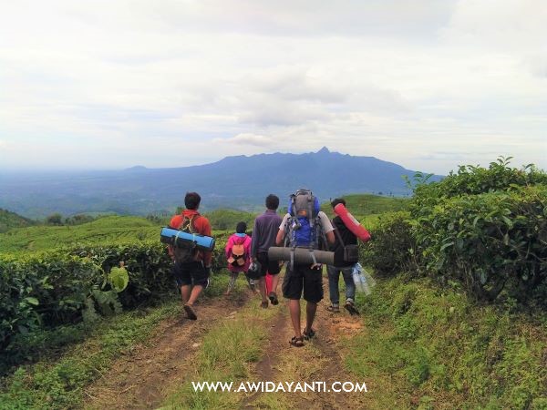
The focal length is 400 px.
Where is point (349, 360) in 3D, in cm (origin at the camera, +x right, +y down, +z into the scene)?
(99, 203, 518)

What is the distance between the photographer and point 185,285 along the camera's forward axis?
7031 mm

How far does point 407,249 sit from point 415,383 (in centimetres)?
323

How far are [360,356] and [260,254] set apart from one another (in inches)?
108

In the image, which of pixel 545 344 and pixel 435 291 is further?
pixel 435 291

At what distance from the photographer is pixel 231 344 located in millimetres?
5449

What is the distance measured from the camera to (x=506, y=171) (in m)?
6.47

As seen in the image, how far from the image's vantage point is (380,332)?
236 inches

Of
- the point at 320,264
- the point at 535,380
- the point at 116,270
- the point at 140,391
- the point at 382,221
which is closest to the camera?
the point at 535,380

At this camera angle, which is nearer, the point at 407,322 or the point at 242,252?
the point at 407,322

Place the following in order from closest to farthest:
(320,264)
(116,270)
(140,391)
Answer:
(140,391) → (320,264) → (116,270)

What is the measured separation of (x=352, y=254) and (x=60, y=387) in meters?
4.51

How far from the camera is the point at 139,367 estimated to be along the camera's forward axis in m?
5.21

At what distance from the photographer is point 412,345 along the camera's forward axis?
516 centimetres

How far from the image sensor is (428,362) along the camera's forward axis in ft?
15.0

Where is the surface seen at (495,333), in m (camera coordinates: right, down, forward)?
(2.31, 1.33, 4.13)

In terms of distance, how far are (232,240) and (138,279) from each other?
2150 millimetres

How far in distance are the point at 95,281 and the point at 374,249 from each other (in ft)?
18.5

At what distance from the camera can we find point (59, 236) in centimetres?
3303

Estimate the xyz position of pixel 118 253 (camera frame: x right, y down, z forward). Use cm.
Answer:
(-293, 92, 748)

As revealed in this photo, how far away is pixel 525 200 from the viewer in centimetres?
404

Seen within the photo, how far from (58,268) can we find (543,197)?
20.9 feet

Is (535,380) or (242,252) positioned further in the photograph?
(242,252)
